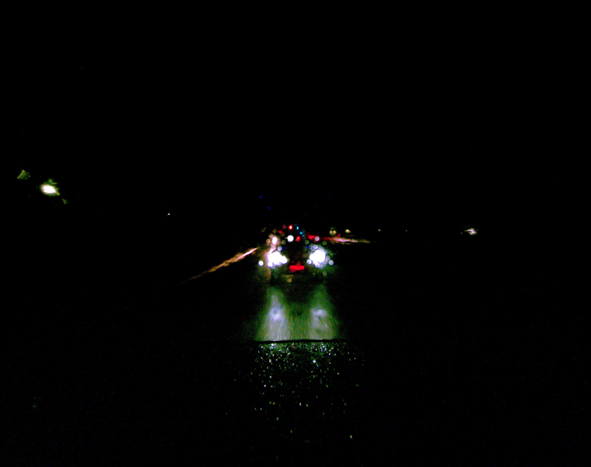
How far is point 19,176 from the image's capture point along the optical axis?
87.1 ft

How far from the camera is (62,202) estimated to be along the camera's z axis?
42545 millimetres

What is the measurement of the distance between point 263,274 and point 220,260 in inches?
205

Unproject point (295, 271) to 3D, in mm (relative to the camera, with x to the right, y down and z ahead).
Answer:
(-33, 1137, 6733)

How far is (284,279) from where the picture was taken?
6.99 m

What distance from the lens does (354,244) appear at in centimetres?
2753

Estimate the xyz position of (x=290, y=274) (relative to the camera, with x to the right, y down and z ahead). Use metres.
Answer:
(-0.22, 1.26, 6.78)

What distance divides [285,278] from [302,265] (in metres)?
0.73

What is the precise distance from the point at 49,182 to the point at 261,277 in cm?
6193

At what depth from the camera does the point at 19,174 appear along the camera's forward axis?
26.2 meters

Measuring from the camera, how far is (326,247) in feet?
80.3

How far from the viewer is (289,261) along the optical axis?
681cm

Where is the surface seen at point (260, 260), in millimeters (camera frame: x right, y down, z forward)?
(-2449, 1665, 14108)

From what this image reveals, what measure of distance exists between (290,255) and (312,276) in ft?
5.71

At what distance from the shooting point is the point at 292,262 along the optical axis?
22.3 feet

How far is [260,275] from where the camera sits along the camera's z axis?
29.3 ft
